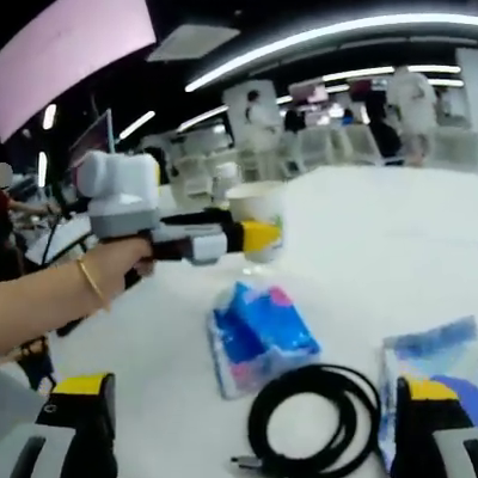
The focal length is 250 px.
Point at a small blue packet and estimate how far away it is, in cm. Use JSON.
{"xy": [261, 339], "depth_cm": 23.0}
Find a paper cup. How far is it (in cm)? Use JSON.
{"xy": [253, 202], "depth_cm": 24.9}
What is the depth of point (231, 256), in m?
0.491
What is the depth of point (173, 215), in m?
0.269
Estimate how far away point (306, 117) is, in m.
3.039
